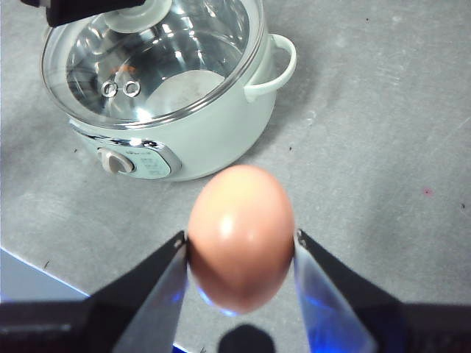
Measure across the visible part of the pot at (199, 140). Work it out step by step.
Actual size: about 23.6 cm
Edges: (48, 90), (277, 90)
Apparent size = 277 - 48 = 229 px
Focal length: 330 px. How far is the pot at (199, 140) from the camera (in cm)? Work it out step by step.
Distance from the camera = focal length * actual size / apparent size = 330 * 23.6 / 229 = 34.0 cm
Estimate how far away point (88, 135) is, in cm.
32.7
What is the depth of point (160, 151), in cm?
32.6
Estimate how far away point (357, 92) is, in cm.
43.7
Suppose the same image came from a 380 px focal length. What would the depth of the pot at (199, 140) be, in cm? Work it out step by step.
Distance from the camera = focal length * actual size / apparent size = 380 * 23.6 / 229 = 39.2 cm
